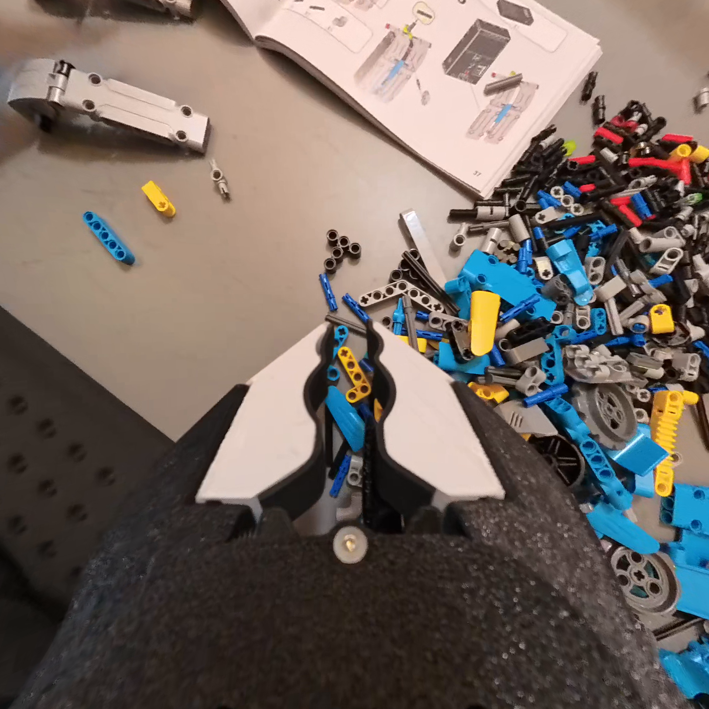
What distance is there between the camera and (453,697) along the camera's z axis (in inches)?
1.46

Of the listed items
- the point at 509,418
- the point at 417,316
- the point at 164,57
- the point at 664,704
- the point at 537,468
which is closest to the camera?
the point at 664,704

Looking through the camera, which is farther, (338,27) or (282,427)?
(338,27)

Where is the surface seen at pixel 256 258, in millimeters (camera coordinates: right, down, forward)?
(-62, -61, 188)

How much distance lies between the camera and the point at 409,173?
0.623ft

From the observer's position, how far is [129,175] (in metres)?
0.194

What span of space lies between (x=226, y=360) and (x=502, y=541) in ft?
0.556

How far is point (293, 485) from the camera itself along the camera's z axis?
67 mm

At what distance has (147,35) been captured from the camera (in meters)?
0.201

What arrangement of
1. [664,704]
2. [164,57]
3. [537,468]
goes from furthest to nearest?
1. [164,57]
2. [537,468]
3. [664,704]

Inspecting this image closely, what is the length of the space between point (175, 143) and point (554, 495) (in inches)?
10.22

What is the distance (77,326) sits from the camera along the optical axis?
187mm

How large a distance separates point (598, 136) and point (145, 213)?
29.0 cm

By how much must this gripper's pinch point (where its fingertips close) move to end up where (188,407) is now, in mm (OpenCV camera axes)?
(-100, 47, 30)

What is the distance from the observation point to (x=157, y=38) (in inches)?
7.91

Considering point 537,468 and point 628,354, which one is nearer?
point 537,468

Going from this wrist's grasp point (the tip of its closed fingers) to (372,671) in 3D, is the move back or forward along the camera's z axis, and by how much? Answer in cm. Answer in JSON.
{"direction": "back", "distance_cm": 11.3}

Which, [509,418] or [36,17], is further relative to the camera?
[36,17]

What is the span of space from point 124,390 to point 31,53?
9.47 inches

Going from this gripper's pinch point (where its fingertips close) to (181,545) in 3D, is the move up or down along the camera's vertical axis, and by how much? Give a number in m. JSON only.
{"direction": "down", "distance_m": 0.051}

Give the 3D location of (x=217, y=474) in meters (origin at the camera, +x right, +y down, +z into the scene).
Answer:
(-0.031, 0.027, 0.068)

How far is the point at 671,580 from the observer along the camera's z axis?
0.150 meters

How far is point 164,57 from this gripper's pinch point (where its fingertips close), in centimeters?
22.8

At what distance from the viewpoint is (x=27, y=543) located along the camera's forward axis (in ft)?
0.515

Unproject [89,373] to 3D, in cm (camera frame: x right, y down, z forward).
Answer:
(-16.5, 1.2, 18.5)

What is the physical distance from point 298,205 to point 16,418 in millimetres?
200
